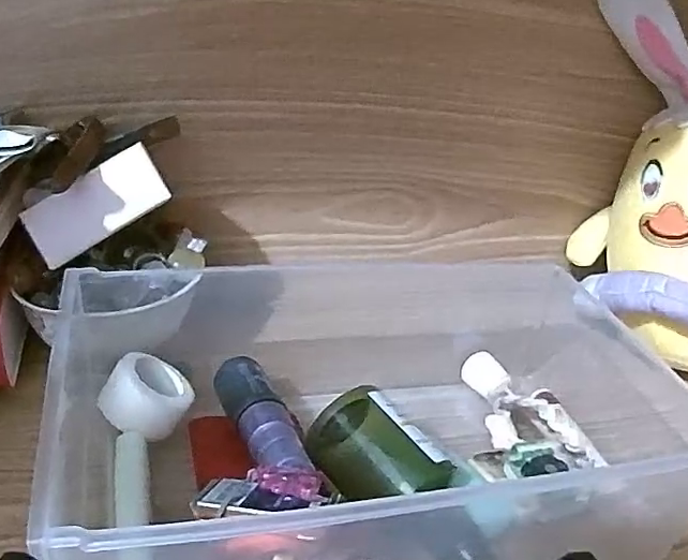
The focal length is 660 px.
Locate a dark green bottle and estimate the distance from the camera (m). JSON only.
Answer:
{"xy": [374, 443], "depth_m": 0.250}

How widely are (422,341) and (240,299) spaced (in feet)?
0.34

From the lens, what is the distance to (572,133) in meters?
0.45

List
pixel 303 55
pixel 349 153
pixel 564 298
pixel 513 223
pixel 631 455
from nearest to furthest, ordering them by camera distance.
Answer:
pixel 631 455 < pixel 564 298 < pixel 303 55 < pixel 349 153 < pixel 513 223

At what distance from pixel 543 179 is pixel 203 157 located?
0.793 feet

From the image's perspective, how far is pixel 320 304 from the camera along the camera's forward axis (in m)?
0.32

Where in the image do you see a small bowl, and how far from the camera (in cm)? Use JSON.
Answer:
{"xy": [131, 321], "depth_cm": 30.0}

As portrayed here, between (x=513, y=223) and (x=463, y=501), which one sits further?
(x=513, y=223)

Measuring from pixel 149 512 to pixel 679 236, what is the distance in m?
0.34

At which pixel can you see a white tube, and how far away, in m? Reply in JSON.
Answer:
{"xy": [133, 446], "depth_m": 0.266}

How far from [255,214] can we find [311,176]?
4.3 cm

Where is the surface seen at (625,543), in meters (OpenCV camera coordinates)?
(0.115, 0.101, 0.232)

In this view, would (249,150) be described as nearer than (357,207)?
Yes

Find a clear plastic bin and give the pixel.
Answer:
(673, 394)

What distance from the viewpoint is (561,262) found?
0.50 m

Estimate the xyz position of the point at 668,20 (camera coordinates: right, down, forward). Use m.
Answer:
(0.223, -0.185, 0.392)

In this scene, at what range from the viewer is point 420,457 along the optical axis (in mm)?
244

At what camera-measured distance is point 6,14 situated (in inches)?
12.52

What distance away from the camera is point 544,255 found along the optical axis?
493mm

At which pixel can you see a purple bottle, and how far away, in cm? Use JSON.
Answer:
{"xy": [260, 417], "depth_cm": 27.4}

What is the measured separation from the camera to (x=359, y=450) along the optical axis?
251 millimetres

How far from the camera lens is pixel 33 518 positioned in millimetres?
153
